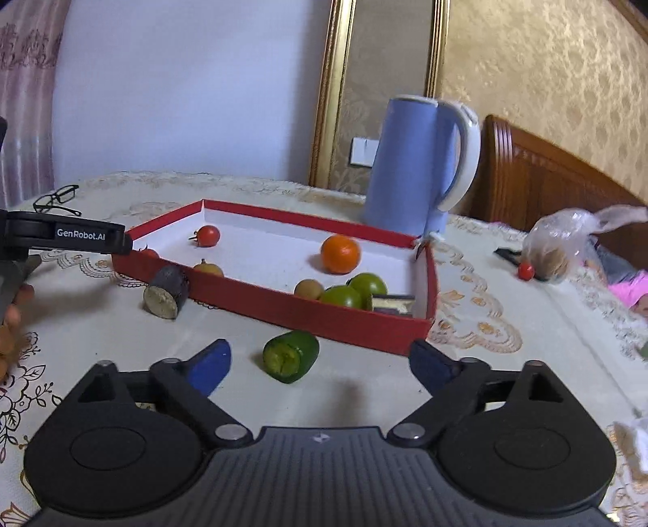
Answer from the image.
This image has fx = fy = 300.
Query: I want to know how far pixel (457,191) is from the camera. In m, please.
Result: 0.392 metres
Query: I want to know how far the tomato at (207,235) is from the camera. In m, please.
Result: 0.333 metres
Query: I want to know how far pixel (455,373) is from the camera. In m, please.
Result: 0.086 metres
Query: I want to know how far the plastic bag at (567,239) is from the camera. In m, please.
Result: 0.334 metres
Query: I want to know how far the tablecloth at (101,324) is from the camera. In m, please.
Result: 0.193 metres
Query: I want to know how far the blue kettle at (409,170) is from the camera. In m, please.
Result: 0.425 metres
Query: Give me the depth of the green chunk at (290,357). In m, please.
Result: 0.174 metres
